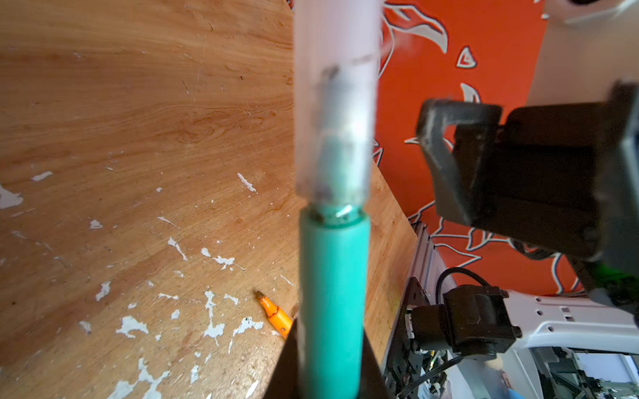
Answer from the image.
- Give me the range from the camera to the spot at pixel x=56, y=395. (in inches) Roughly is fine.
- roughly 6 inches
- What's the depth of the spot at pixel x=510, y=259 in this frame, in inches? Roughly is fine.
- roughly 24 inches
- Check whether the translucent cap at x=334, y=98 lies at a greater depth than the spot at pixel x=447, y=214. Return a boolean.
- false
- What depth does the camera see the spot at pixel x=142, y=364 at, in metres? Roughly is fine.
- roughly 0.17 metres
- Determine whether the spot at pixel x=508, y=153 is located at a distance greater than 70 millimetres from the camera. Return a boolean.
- true
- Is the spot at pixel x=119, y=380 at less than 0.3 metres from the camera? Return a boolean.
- true
